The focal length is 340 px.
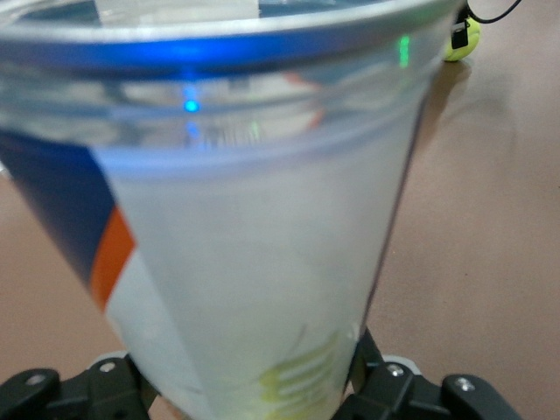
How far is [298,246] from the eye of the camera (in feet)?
0.470

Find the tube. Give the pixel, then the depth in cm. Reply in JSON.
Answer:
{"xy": [262, 219], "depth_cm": 13.6}

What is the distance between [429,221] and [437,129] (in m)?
0.164

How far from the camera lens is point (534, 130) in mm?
397

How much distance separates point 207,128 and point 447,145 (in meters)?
0.308

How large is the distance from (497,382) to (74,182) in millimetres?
258

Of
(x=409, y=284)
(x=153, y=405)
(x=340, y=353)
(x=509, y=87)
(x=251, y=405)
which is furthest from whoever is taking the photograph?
(x=509, y=87)

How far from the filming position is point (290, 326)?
0.121 m

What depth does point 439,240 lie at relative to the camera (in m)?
0.283

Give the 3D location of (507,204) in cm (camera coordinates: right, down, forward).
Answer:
(20.8, -0.9, 31.1)

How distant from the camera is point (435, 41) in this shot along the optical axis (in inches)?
19.91

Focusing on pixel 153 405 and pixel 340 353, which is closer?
pixel 340 353

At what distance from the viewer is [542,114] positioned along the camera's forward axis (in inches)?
16.64

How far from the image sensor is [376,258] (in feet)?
0.766

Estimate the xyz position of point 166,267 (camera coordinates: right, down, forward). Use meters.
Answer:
(-0.038, 0.018, 0.111)

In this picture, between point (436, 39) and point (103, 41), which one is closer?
point (103, 41)

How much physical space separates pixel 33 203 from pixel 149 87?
13.1 centimetres

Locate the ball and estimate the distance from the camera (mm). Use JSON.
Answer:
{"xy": [473, 33], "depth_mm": 537}

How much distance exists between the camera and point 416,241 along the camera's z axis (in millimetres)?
284
